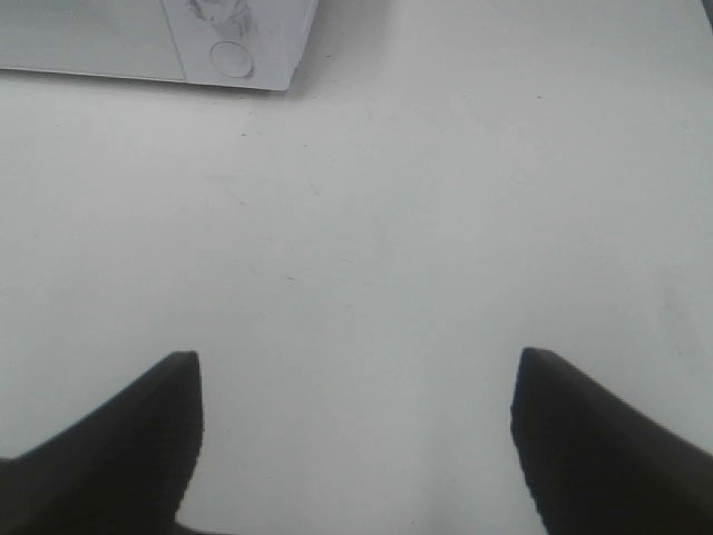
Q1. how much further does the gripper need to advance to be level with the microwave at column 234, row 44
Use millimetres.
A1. About 382 millimetres along the axis.

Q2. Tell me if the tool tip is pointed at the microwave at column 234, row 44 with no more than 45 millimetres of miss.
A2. no

